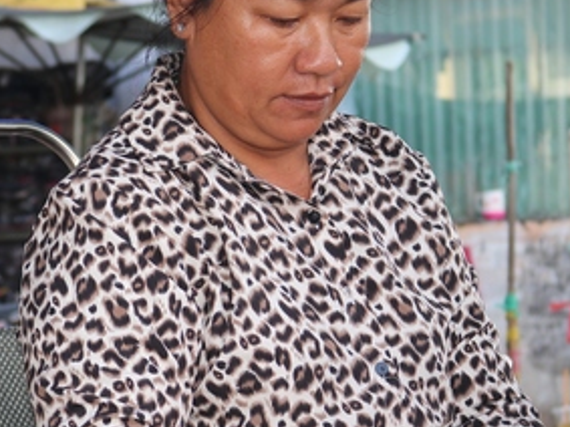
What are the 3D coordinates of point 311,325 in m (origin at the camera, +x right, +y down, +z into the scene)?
(0.04, 0.15, 2.28)

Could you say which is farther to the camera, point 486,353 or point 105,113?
point 105,113

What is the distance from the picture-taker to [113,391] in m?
2.05

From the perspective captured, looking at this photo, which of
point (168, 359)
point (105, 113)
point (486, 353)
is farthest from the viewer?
point (105, 113)

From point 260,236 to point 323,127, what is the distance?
379 mm

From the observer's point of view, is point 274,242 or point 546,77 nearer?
point 274,242

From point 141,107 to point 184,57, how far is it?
0.49ft

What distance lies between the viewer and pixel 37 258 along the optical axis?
2195mm

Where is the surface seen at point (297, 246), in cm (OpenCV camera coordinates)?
(2, 5, 237)

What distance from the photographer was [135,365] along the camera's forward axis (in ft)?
6.81

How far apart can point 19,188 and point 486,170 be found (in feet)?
11.9

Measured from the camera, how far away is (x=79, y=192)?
7.19ft

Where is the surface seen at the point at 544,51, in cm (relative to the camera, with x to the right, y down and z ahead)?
(192, -120, 1246)

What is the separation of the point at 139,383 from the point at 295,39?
0.57 m

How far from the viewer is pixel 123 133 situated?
2356 mm

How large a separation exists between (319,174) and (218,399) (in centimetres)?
47

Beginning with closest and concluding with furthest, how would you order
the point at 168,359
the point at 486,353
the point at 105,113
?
the point at 168,359, the point at 486,353, the point at 105,113

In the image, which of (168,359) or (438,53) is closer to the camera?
(168,359)

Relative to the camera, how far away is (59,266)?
2.14m

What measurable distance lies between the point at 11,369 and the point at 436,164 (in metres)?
9.92

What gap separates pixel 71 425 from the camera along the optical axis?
6.69 ft

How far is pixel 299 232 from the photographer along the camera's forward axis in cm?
240

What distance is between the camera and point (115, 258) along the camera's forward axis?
2139 mm
